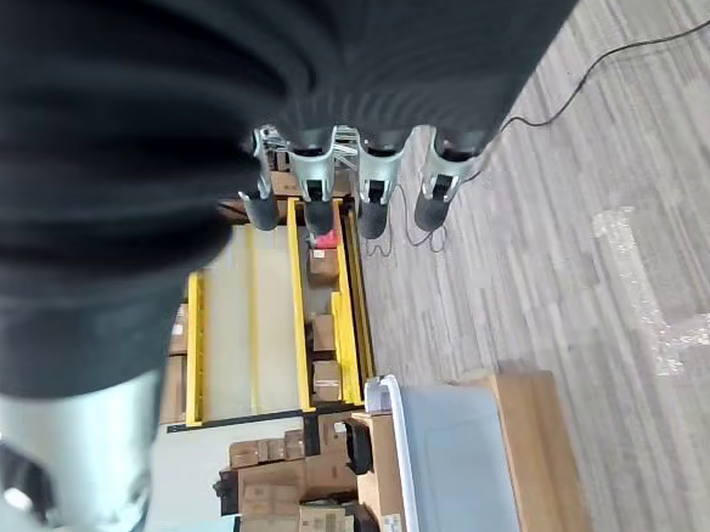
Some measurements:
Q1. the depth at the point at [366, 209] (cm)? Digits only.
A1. 21.4

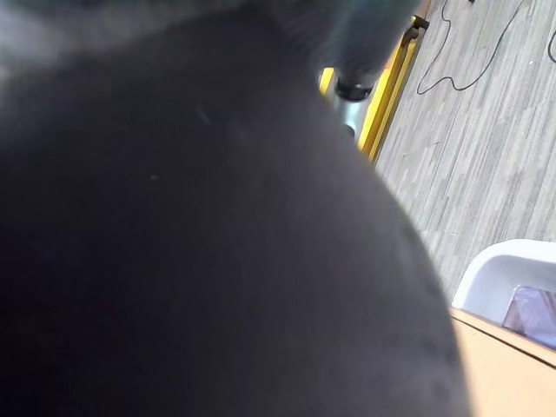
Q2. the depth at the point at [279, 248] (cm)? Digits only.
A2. 7.3

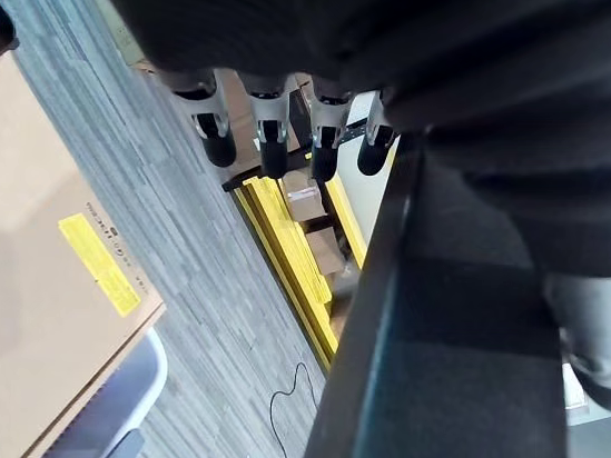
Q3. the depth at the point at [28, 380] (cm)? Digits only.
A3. 24.7

